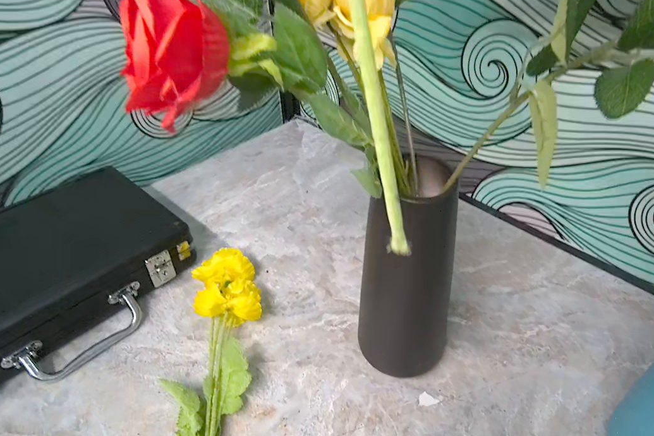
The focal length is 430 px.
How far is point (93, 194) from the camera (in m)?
0.566
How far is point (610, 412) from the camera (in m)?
0.447
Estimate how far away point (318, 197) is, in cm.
70.2
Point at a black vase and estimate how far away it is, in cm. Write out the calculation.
Location: (406, 282)
Opposite edges: (362, 274), (450, 282)
Size in the image = sqrt((450 - 362)^2 + (282 - 274)^2) = 88 px
Real size ≈ 8.4 cm
Distance from the camera = focal length * real size / size in the image = 430 * 8.4 / 88 = 41.0 cm
